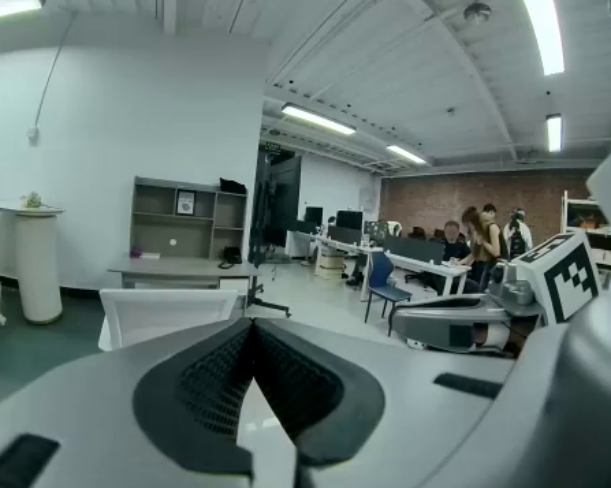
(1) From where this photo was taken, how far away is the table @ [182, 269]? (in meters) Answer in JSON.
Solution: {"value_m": 1.18}
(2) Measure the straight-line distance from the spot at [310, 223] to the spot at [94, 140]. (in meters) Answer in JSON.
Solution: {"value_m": 3.82}
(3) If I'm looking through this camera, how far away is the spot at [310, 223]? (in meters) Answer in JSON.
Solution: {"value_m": 4.33}
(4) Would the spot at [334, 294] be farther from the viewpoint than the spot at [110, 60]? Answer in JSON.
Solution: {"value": true}
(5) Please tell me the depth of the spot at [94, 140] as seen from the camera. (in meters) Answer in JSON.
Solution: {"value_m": 0.90}
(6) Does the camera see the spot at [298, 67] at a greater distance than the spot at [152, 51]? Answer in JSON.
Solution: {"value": true}
